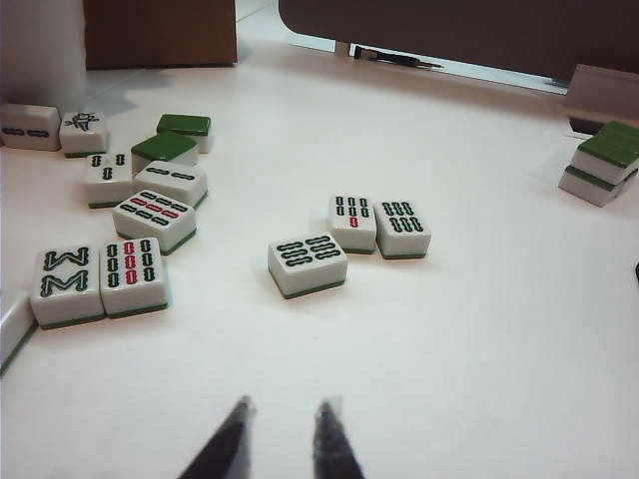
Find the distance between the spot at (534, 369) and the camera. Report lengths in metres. 0.259 metres
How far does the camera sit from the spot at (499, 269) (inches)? 12.9 inches
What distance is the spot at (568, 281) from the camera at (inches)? 12.8 inches
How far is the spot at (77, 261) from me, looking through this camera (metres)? 0.264 metres
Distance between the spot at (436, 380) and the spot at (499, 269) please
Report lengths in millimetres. 118 millimetres
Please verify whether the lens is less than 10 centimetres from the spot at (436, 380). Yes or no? no
